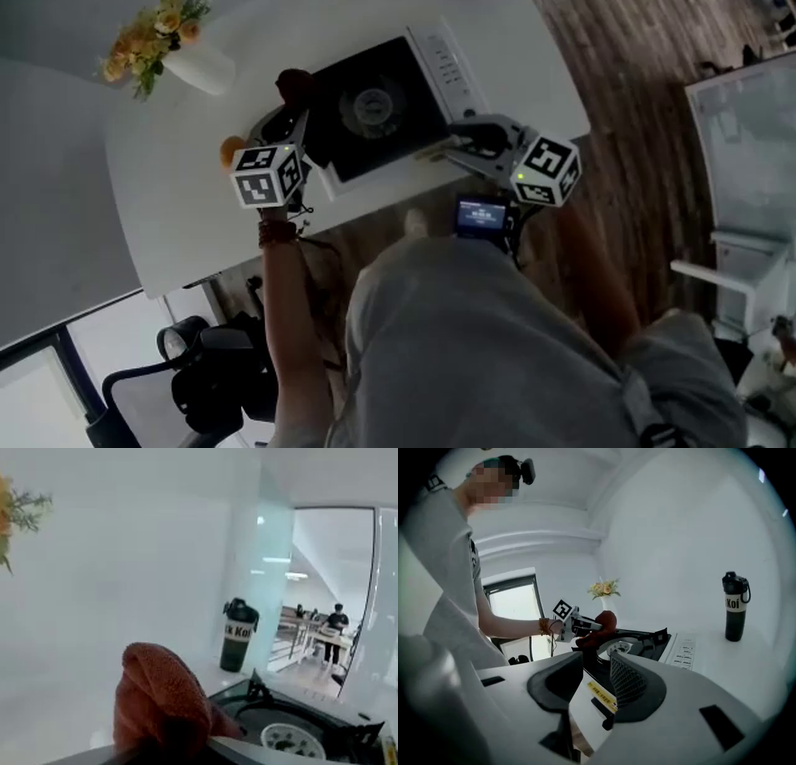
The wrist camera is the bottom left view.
Q: Let me check the distance from the cloth located at 159,695 to the spot at 245,551. [millimeters]
A: 1580 mm
Q: how far is the spot at 138,497 from the spot at 241,537 in real life
[millimeters]
A: 862 mm
Q: From this vantage point, how far off is the cloth located at 159,695? [millimeters]
A: 85 mm
